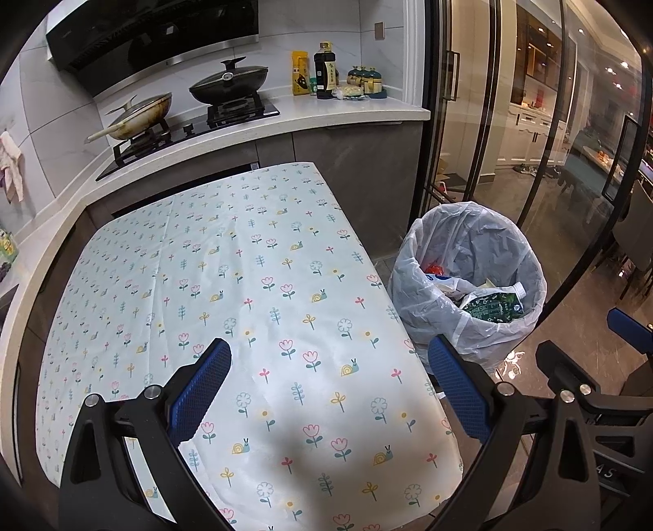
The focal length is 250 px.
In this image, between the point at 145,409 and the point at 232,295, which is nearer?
the point at 145,409

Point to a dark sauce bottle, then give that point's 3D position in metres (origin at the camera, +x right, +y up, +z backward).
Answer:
[325,72], at (-0.007, 0.798, -0.817)

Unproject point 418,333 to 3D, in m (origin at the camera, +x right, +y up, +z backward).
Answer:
(0.127, -0.095, -0.328)

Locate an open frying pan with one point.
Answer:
[141, 114]

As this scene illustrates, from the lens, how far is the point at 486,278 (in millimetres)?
459

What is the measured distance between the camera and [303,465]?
17.7cm

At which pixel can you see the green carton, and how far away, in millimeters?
(492, 306), 356 millimeters

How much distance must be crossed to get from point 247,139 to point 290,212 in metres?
0.422

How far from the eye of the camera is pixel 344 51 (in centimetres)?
97.0

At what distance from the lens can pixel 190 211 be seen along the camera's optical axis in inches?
18.70

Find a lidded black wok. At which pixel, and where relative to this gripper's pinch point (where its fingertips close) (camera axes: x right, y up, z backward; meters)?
[229, 80], offset (-0.337, 0.668, -0.511)

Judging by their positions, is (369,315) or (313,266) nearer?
(369,315)

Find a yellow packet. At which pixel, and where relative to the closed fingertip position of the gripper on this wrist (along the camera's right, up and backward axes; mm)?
(300,74), offset (-132, 972, -839)

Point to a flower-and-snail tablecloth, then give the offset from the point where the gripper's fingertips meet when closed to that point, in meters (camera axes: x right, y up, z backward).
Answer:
(229, 294), offset (-0.131, -0.005, -0.187)

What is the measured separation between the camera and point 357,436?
19.4 cm

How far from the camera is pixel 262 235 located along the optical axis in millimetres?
396

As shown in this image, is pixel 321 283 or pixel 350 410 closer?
pixel 350 410

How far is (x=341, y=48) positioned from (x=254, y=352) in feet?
4.671

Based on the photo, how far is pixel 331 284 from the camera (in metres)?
0.320

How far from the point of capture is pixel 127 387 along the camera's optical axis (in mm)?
220

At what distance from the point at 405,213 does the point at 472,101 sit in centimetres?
63.0

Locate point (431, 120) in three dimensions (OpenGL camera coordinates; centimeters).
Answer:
(40.8, 57.0, -81.1)

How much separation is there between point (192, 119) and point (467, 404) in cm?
135.6
